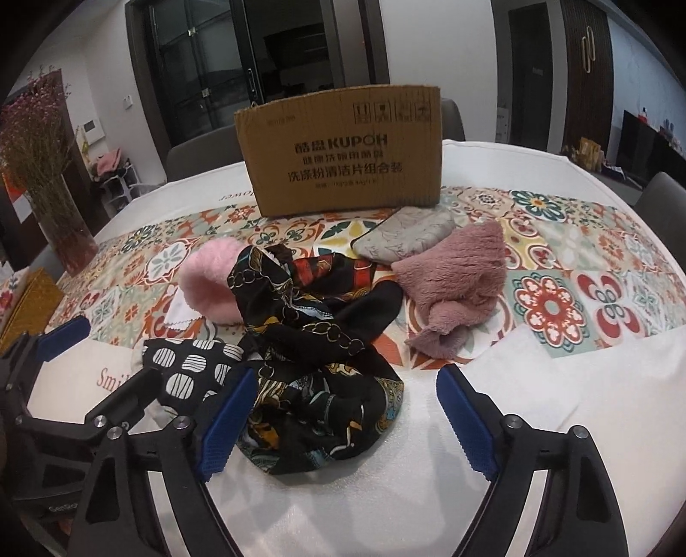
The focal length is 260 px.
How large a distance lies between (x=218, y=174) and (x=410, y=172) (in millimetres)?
547

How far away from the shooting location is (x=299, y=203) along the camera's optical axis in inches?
12.31

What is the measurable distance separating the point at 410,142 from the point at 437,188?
67mm

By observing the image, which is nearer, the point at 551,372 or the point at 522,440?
the point at 522,440

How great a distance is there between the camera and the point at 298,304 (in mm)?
151

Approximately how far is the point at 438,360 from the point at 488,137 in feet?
5.02

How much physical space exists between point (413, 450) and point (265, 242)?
265mm

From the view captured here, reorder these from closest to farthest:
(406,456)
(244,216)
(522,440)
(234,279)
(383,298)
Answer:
1. (522,440)
2. (406,456)
3. (234,279)
4. (383,298)
5. (244,216)

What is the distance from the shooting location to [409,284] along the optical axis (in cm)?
20.0

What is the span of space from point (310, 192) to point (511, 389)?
0.29m

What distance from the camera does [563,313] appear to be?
0.572ft

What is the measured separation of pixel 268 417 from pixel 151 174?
2.14m

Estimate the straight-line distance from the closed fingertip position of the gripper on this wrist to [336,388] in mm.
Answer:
14

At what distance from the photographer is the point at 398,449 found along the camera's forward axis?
134 millimetres

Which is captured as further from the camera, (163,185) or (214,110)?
(163,185)

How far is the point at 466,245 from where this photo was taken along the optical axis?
0.16 m

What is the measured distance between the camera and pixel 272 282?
0.496 ft

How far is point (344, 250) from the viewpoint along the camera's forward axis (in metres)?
0.27

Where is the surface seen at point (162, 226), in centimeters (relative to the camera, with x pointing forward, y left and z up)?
(41.6, 36.4, 13.5)

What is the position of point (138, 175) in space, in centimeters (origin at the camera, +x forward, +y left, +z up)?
(140.1, 160.6, 92.0)

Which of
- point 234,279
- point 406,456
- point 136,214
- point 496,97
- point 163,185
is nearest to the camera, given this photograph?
point 406,456

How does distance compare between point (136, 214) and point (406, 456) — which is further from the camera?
point (136, 214)

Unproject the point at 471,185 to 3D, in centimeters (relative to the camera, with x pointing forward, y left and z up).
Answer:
(35.0, -19.1, 16.9)

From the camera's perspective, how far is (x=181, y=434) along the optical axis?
0.199 feet

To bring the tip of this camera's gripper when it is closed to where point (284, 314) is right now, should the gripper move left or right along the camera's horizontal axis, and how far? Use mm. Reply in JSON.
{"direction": "left", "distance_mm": 35}

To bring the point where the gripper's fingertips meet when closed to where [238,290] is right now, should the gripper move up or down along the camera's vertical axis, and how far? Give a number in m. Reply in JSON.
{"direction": "up", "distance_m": 0.039}

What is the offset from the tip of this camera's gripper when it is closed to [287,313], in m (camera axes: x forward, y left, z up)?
(0.011, 0.033, 0.027)
